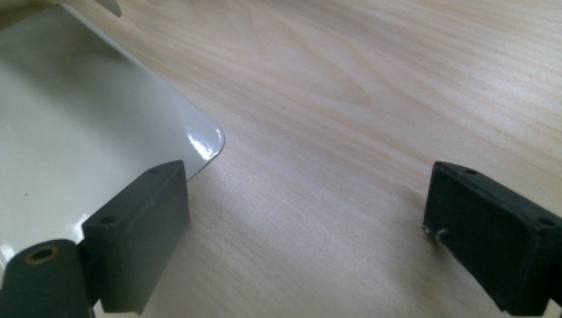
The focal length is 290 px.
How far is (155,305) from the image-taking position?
0.09 meters

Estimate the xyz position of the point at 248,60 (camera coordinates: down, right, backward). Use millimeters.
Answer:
(-47, -15, -139)

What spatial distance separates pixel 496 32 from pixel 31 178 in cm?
22.3

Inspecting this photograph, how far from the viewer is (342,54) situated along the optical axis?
14.0 centimetres

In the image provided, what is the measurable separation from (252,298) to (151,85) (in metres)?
0.10

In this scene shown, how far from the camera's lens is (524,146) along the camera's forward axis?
0.12 meters

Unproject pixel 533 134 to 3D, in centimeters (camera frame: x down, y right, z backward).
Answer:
(-1.0, 10.5, -11.9)

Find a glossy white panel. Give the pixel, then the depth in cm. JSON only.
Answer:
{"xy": [80, 133], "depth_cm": 11.9}

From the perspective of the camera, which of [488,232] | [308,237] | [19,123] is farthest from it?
[19,123]

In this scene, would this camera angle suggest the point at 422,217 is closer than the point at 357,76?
Yes

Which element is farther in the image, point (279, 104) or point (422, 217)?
point (279, 104)

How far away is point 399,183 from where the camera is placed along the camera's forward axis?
0.11 m

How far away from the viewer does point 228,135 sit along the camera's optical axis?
0.390 ft

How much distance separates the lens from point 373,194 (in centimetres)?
10.7

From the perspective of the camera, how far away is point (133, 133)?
0.391 feet

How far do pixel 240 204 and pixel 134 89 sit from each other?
75 millimetres

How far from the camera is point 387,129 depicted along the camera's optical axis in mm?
120
